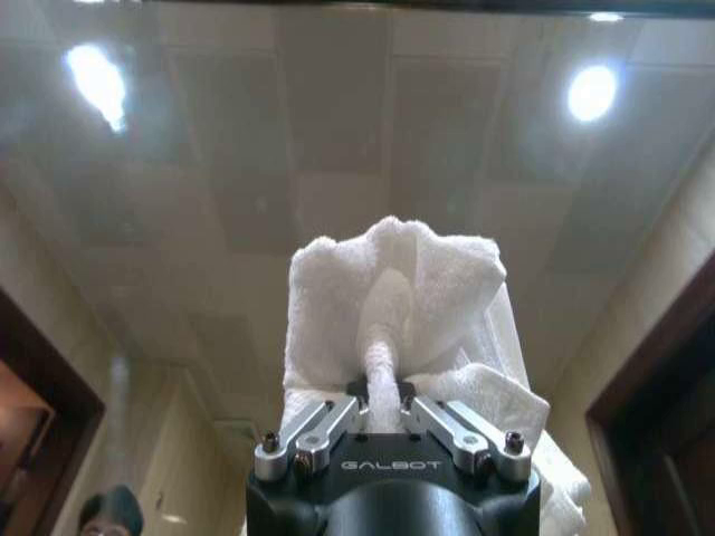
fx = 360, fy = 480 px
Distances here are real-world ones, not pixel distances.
A straight line from the point at <522, 238> to the point at <76, 271> would be 160.1 centimetres long.
The point at <27, 258> sits 121.1 centimetres from the camera.
The camera is separated from the point at <326, 200> by 111.6 centimetres.
The depth of the point at <76, 271> is 134.3 centimetres.
The scene depth at the point at <29, 248> is 121.8 centimetres.
Measured point to point, the point at <137, 127> and the point at <29, 248> are 59.7 centimetres apart.
Judging by eye, the point at <137, 127> is 100.6 centimetres from the camera.
The segment joining the point at <27, 258> and the point at <552, 210> has a length of 172.2 centimetres.
